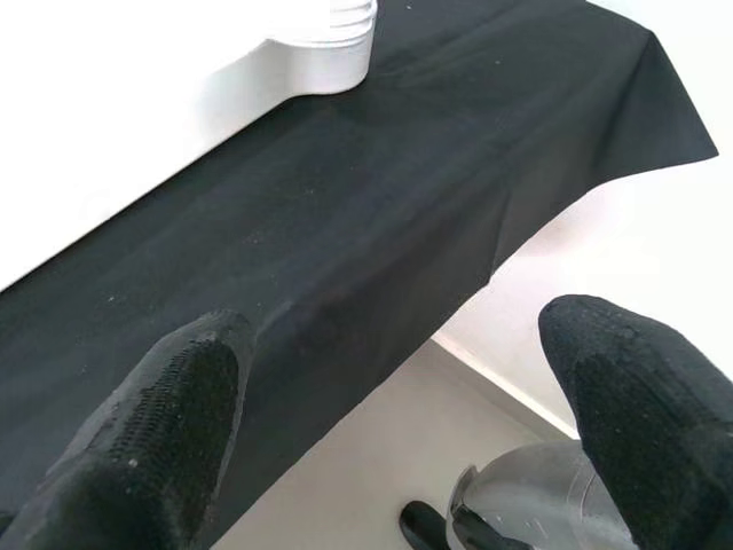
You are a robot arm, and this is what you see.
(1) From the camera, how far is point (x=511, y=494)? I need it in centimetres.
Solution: 37.5 centimetres
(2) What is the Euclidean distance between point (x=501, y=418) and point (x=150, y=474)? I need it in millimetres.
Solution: 866 millimetres
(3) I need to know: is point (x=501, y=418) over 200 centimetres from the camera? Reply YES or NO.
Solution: NO
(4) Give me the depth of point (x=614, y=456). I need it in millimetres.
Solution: 77 millimetres
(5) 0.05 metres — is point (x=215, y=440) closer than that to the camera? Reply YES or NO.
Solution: NO
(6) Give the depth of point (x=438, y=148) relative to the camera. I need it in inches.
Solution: 9.9 inches
